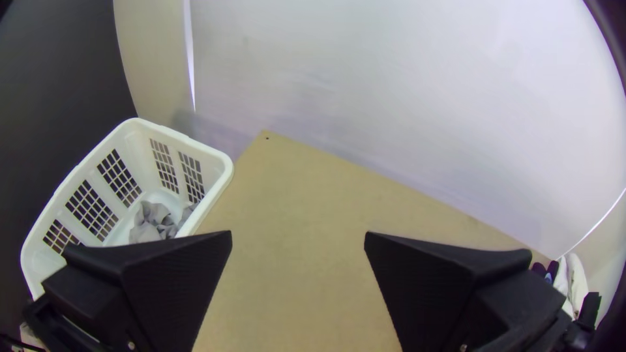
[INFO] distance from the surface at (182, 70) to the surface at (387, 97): 684mm
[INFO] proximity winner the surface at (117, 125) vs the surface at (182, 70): the surface at (182, 70)
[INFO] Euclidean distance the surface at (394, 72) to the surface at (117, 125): 1279mm
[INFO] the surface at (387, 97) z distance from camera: 474mm
